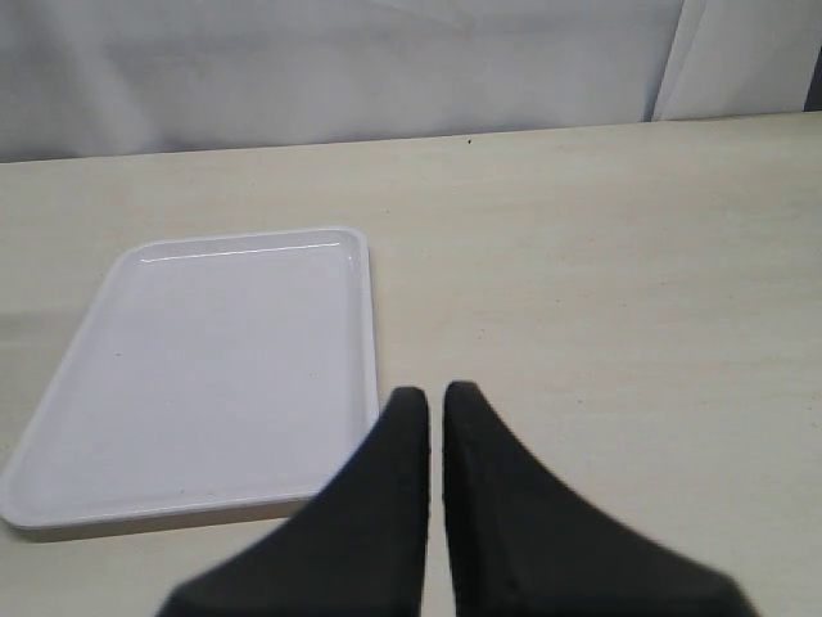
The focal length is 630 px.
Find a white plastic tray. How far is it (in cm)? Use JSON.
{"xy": [212, 386], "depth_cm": 39.1}
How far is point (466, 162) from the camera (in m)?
0.634
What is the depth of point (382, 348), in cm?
41.0
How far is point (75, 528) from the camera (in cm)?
31.4
